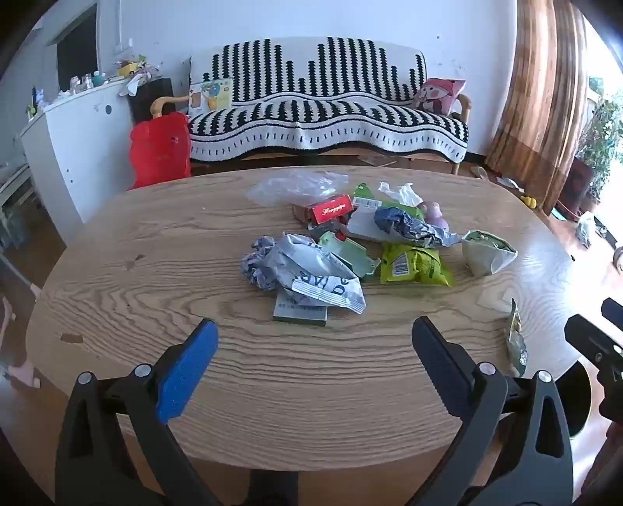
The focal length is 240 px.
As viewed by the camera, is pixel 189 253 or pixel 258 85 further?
pixel 258 85

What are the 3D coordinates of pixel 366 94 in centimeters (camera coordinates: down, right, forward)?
(-99.3, 34.2, 124.5)

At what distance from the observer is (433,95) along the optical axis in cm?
99.1

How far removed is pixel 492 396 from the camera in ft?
0.157

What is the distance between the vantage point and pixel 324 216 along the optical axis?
303 millimetres

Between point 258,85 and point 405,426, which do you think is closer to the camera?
point 405,426

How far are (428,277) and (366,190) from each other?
0.168 meters

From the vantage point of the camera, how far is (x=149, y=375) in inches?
2.38

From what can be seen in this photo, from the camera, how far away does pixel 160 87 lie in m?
1.067

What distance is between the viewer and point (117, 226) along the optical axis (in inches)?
15.01

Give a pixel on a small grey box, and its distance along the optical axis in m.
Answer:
(300, 311), 0.243 m

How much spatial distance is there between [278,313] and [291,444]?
134mm

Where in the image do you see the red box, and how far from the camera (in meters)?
(333, 209), 0.306 meters

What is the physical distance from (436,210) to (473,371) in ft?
0.975

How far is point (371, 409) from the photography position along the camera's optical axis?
0.175 metres

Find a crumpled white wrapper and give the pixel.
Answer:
[311,272]

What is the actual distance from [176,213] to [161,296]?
7.80 inches

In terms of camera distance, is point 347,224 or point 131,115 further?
point 131,115

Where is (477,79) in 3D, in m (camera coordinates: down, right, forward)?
(-1.477, 1.424, 1.258)

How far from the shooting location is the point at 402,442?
0.148 metres
